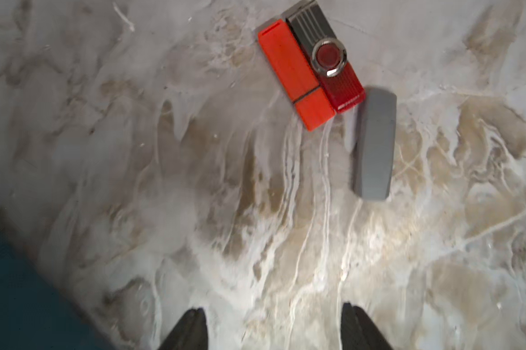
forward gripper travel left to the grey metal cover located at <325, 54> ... 0.10 meters
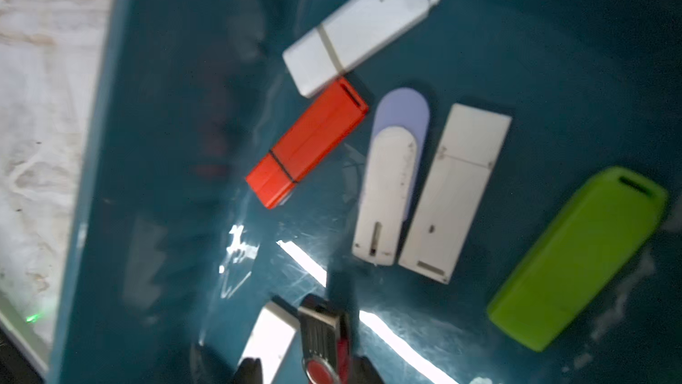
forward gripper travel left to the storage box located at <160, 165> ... 0.03 meters
